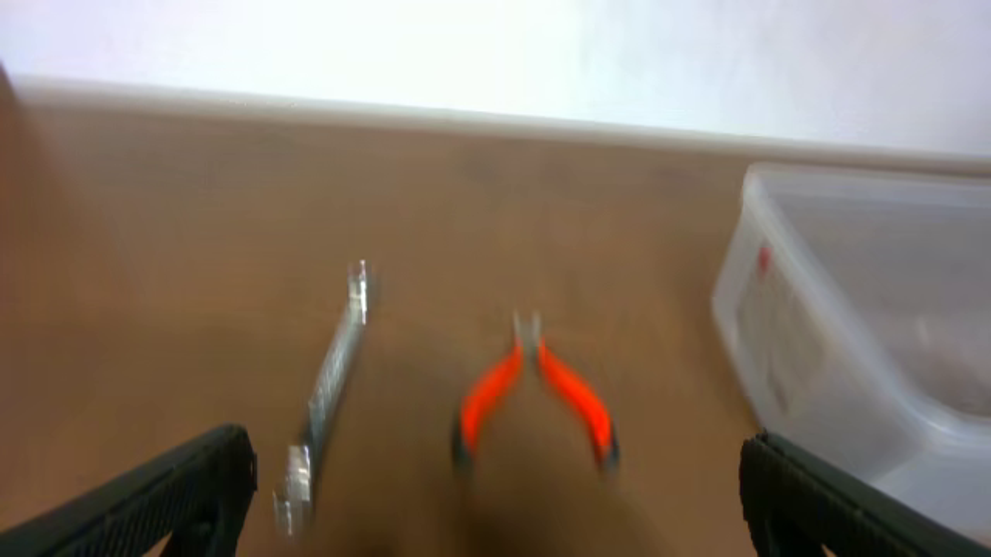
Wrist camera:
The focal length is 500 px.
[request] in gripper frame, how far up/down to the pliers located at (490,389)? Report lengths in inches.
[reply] In the gripper frame, the vertical correction needed to align with the pliers located at (490,389) is 4.2 in down.
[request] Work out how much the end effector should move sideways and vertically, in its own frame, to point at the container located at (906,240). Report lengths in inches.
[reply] Aligning the claw with the container located at (906,240) in gripper coordinates takes 10.7 in to the right and 2.0 in down.
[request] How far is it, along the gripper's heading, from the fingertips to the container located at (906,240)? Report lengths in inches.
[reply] Approx. 9.4 in.
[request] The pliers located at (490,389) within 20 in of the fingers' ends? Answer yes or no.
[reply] Yes.
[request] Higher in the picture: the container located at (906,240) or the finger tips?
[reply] In the picture, the container located at (906,240) appears higher than the finger tips.
